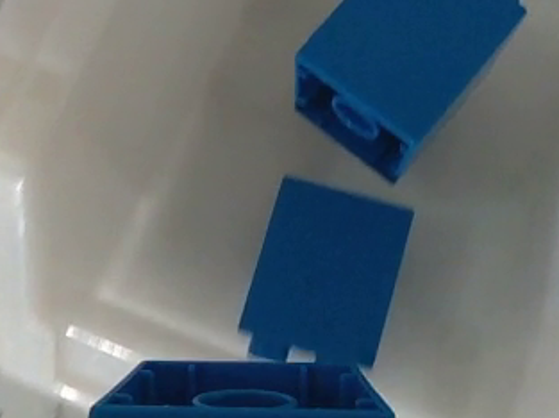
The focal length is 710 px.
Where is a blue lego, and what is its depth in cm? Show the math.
Position in the image: (418, 29)
Edge pixels: (343, 0), (464, 95)
Apparent size = √((464 - 343)² + (95 - 0)²) = 154 px
Actual size ≈ 3.2 cm
Depth = focal length · actual size / apparent size = 710 · 3.2 / 154 = 14.8 cm
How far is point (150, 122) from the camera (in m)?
0.172
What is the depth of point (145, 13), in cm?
14.5
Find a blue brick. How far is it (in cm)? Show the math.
Position in the image: (334, 243)
Edge pixels: (304, 350), (347, 193)
Apparent size = √((347 - 304)² + (350 - 193)²) = 163 px
Actual size ≈ 3.8 cm
Depth = focal length · actual size / apparent size = 710 · 3.8 / 163 = 16.6 cm
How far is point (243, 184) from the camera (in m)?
0.201
